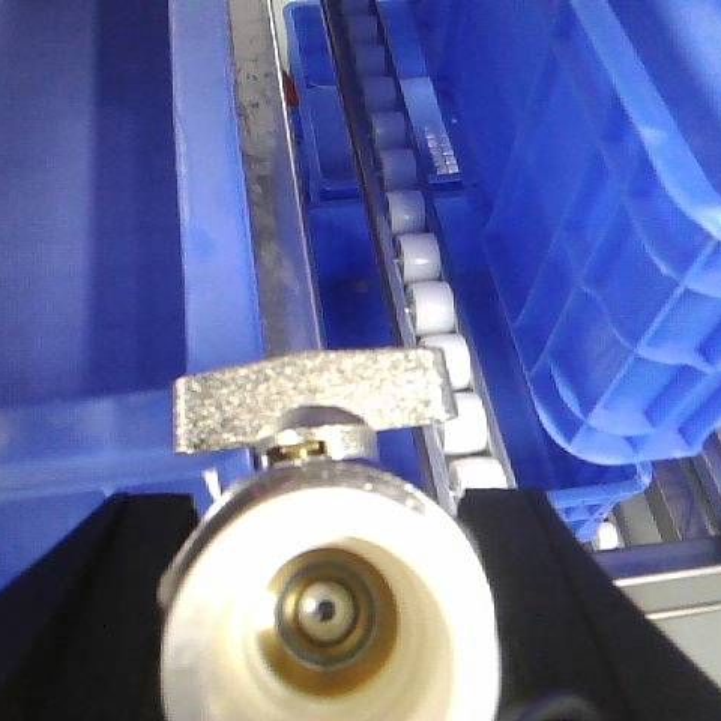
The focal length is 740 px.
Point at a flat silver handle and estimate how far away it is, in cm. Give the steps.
Pixel: (304, 403)
Edge pixels: (173, 411), (447, 378)
Span in the image = sqrt((447 - 173)^2 + (411 - 378)^2) = 276 px
True span ≈ 4.4 cm
Depth = focal length * true span / span in the image = 740 * 4.4 / 276 = 11.8 cm
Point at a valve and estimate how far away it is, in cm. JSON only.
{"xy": [329, 577], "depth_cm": 9.0}
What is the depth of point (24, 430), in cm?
18.2
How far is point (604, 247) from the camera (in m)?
0.289
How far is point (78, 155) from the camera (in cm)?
43.3
